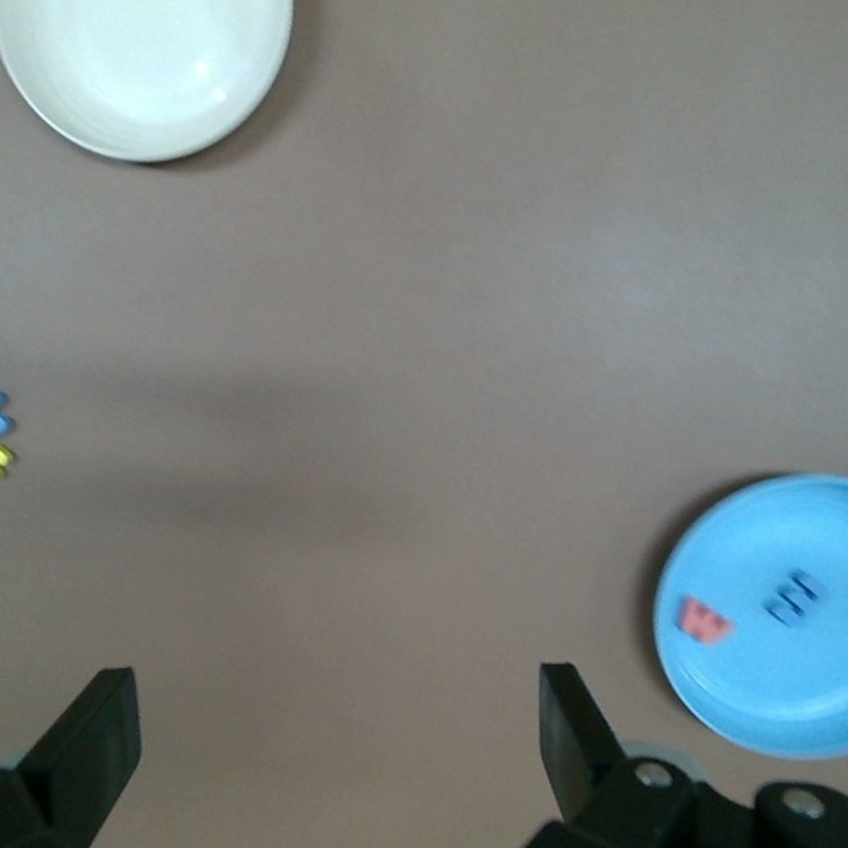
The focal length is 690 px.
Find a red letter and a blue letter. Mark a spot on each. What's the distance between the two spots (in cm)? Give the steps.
Red letter: pixel (702, 620), depth ≈ 47.6 cm
Blue letter: pixel (790, 598), depth ≈ 46.8 cm
Difference across the image ≈ 6.1 cm
Depth difference = 47.6 - 46.8 = 0.8 cm
Distance = √(difference across the image² + depth difference²) = √(6.1² + 0.8²) = 6.2 cm
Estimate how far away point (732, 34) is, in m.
0.436
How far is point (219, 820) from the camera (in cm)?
53.6
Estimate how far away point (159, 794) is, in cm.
53.7
